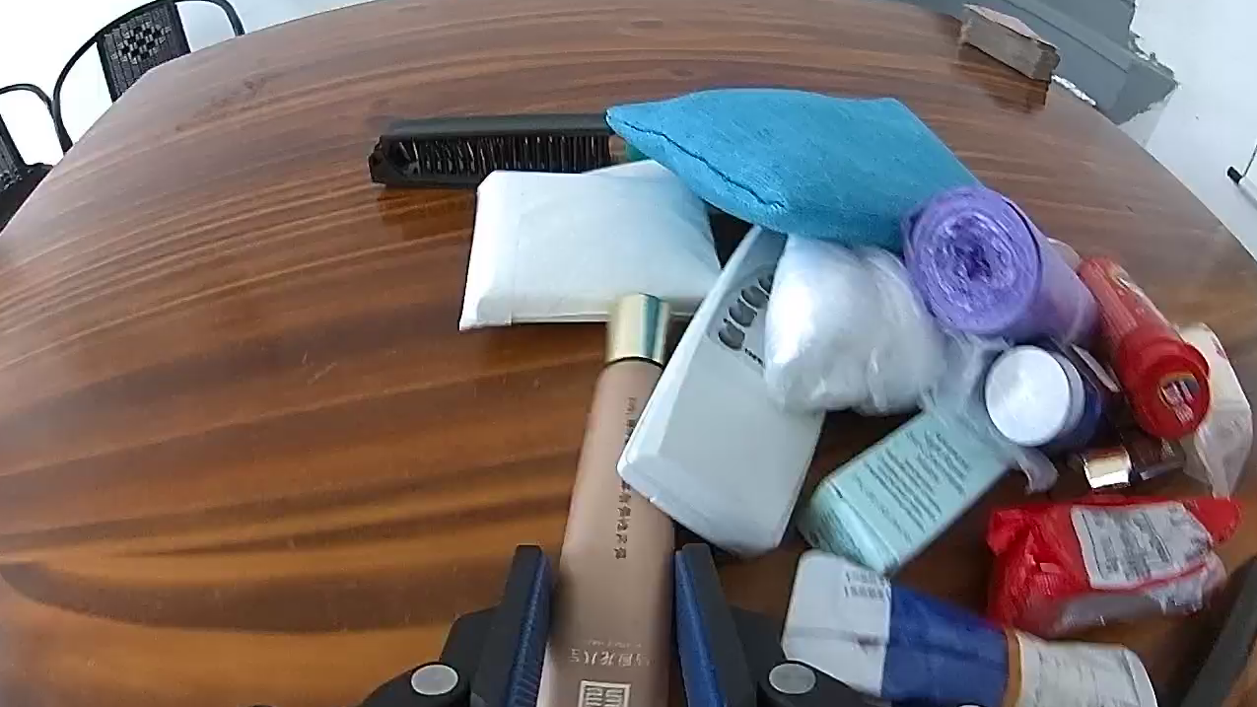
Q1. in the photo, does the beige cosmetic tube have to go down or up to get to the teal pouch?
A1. up

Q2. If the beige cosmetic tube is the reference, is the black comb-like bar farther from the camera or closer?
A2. farther

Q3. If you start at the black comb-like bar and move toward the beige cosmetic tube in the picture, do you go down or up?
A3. down

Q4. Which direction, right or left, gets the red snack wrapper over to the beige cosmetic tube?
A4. left

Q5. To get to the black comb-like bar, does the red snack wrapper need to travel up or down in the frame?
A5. up

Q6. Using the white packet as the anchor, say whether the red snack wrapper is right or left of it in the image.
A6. right

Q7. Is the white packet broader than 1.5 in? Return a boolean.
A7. true

